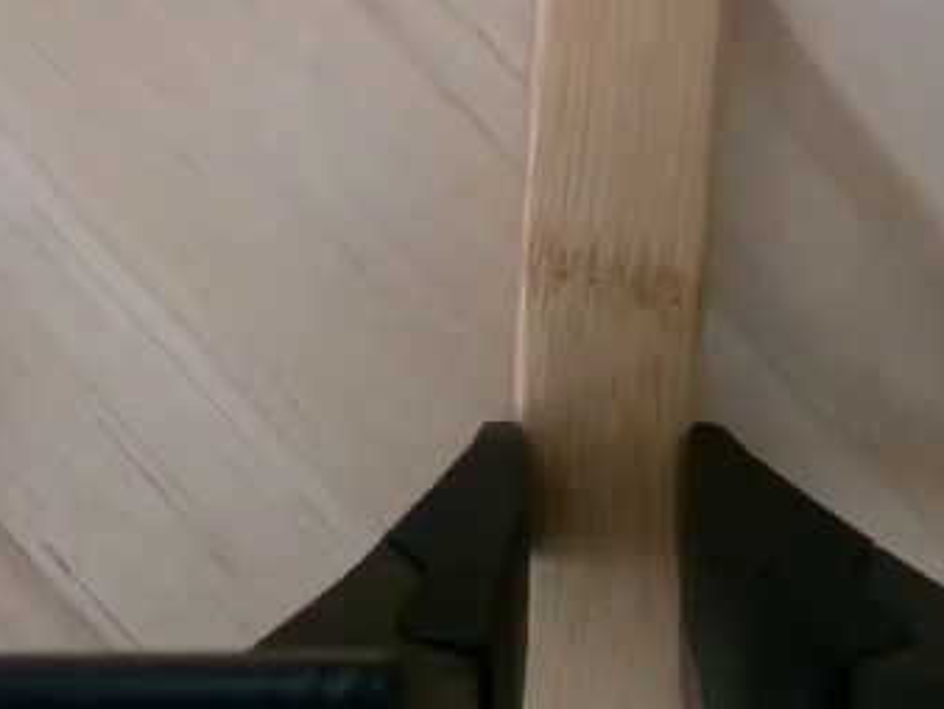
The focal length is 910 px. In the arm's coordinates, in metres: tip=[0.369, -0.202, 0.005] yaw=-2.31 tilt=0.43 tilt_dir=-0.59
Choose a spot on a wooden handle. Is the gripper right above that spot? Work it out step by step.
Wooden handle: at (613, 238)
Where the gripper would land: (612, 488)
Gap right in the picture: about 0.001 m
Gap up in the picture: about 0.028 m
Picture right, in the arm's axes = (cos(yaw), sin(yaw)) = (cos(-2.31), sin(-2.31)) = (-0.674, -0.739)
Picture up, in the arm's axes = (-sin(yaw), cos(yaw)) = (0.739, -0.674)
Move = gap right * picture right + gap up * picture up = 0.001 * (-0.674, -0.739) + 0.028 * (0.739, -0.674) = (0.020, -0.020) m
New position = tip + move = (0.369, -0.202) + (0.020, -0.020) = (0.389, -0.222) m
Length of the move = sqrt(0.020^2 + (-0.020)^2) = 0.028 m
Lined up (within 0.02 m)? 0.028 >= 0.02, so no
